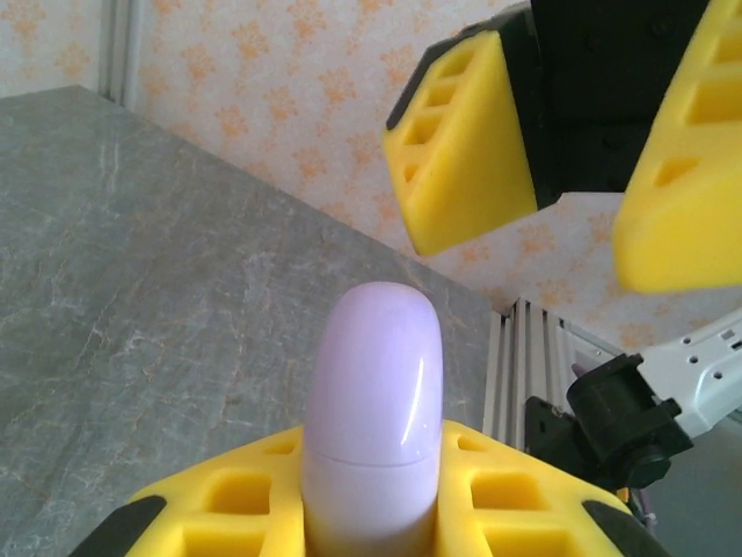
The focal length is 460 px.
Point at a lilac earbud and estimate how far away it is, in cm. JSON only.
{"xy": [375, 406], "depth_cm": 6.1}
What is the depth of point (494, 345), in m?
0.61
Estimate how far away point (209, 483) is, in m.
0.07
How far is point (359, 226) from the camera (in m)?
0.74
